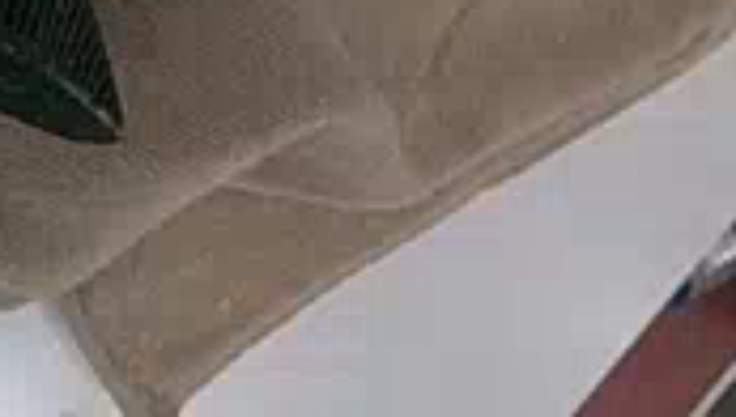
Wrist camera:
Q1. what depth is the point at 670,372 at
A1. 2715mm

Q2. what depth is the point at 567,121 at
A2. 449mm

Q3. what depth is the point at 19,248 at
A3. 265mm

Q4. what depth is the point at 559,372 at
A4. 575mm

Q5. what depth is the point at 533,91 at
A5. 409mm

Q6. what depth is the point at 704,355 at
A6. 2827mm

